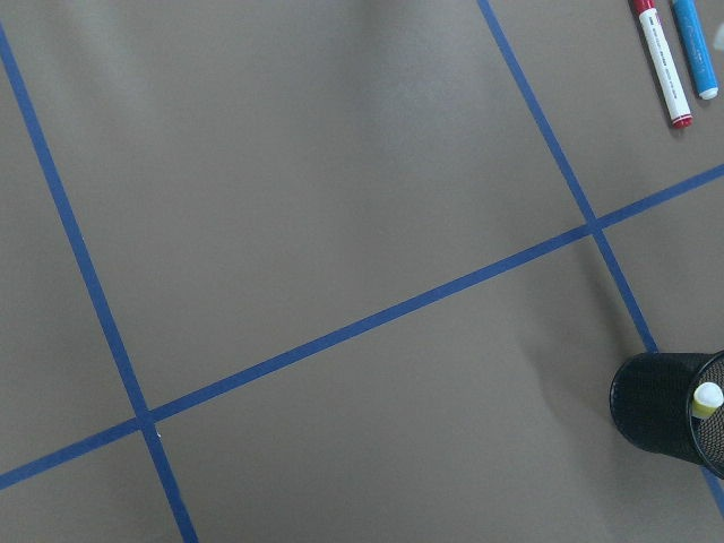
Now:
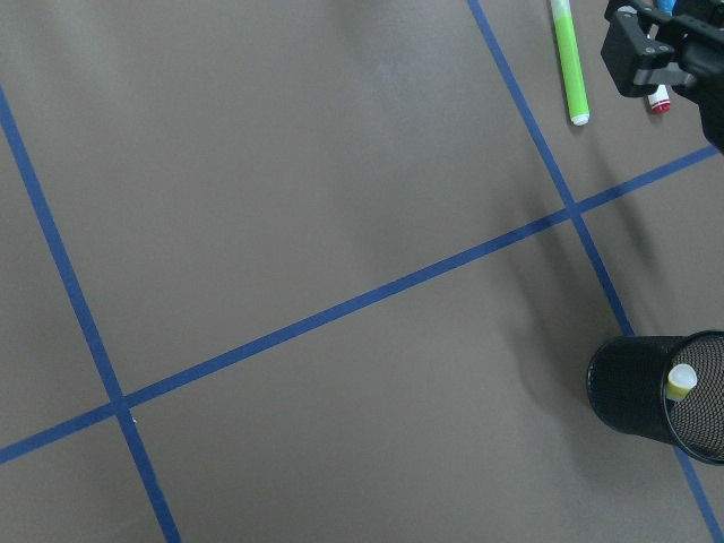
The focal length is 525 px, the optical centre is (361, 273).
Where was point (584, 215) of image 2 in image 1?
[605, 231]
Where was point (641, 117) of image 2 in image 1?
[663, 131]
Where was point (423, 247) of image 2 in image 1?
[443, 263]
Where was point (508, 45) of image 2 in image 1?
[527, 62]
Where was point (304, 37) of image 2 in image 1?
[325, 58]
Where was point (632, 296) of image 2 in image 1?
[656, 313]
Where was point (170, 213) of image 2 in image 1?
[194, 231]
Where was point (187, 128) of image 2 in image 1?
[210, 149]
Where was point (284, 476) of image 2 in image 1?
[305, 492]
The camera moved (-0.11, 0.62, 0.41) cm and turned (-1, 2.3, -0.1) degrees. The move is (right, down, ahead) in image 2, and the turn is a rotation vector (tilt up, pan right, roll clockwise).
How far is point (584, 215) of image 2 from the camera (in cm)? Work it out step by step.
In image 1: (605, 231)
Lens distortion: small
Without the rotation = (605, 231) rotated by (1, -2.3, 0.1) degrees = (580, 223)
Parallax in y = 223 − 215 = 8 px, too small to triangulate
Depth by eye ≈ 46.0 cm
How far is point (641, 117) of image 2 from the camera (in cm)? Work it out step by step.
In image 1: (663, 131)
Lens distortion: small
Without the rotation = (663, 131) rotated by (1, -2.3, 0.1) degrees = (637, 125)
Parallax in y = 125 − 117 = 8 px, too small to triangulate
Depth by eye ≈ 47.9 cm
